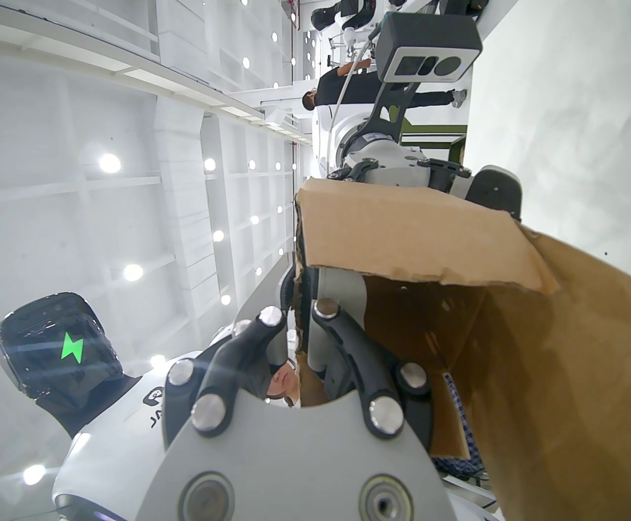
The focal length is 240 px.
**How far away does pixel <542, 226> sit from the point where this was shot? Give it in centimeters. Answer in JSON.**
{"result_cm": 27.9}

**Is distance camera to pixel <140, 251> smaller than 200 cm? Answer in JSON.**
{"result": false}

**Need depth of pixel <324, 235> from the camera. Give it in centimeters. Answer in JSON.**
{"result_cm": 7.4}

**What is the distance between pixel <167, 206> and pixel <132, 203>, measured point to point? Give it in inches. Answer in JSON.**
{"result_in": 21.2}

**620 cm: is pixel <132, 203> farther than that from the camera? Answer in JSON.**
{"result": false}

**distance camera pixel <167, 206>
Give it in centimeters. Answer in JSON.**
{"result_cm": 409.5}

